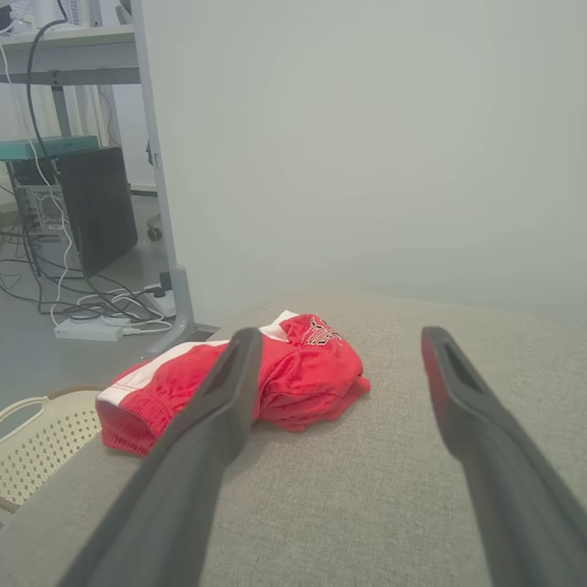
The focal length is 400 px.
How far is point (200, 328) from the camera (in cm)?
108.6
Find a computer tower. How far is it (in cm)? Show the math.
Location: (75, 213)
Opposite edges: (64, 154), (84, 276)
Span in pixels = √((84 − 64)² + (276 − 154)²) = 124 px
Physical span ≈ 45.1 cm
Depth = focal length × physical span ÷ span in pixels = 400 × 45.1 ÷ 124 = 145.5 cm
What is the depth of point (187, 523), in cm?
6.2
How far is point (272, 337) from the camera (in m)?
0.371
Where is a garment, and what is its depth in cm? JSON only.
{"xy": [311, 373], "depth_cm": 28.7}
